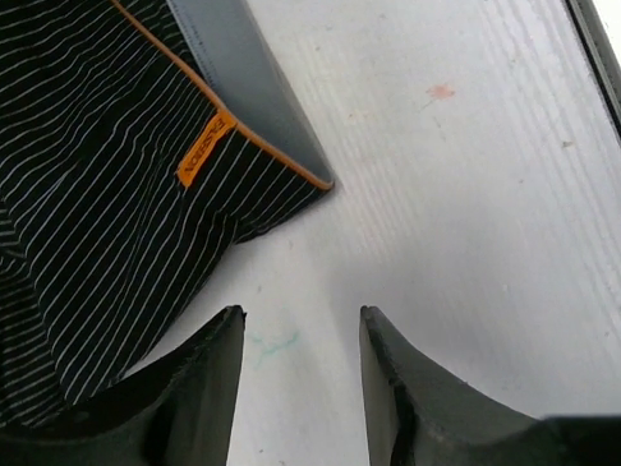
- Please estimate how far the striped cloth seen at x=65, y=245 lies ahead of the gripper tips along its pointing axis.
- Approx. 4.6 centimeters.
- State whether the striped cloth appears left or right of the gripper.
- Going by the photo, left.
